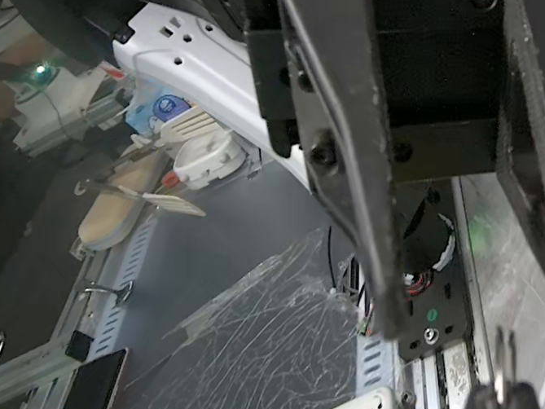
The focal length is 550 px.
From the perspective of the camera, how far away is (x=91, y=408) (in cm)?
76.3

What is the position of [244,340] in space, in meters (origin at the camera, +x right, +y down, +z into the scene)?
(-0.018, 0.131, 0.670)

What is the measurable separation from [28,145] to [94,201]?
469 millimetres

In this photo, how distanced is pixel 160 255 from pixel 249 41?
0.713 meters

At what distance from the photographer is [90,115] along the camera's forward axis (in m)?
1.327

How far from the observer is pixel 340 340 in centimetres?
57.8

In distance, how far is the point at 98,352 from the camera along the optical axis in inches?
32.58

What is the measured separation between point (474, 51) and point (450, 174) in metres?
0.038

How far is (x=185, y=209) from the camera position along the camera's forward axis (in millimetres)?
877

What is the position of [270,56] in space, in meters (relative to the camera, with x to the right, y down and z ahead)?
(-0.001, -0.041, 0.173)

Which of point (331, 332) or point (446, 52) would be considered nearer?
point (446, 52)

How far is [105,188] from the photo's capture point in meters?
0.973

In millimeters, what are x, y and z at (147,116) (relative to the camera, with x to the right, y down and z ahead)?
(-168, -127, 938)

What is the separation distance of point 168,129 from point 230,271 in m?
0.279

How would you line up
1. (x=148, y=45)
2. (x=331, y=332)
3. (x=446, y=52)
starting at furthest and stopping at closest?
(x=331, y=332)
(x=148, y=45)
(x=446, y=52)

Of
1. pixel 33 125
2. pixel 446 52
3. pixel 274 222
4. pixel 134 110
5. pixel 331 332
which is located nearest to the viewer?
pixel 446 52

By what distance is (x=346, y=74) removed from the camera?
11.6 centimetres

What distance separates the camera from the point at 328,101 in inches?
4.53

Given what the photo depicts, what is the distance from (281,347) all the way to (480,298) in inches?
8.55

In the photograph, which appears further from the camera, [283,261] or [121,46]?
[283,261]

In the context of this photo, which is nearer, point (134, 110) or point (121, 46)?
point (121, 46)

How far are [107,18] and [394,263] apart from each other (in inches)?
15.33

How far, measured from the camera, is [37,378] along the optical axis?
33.70 inches
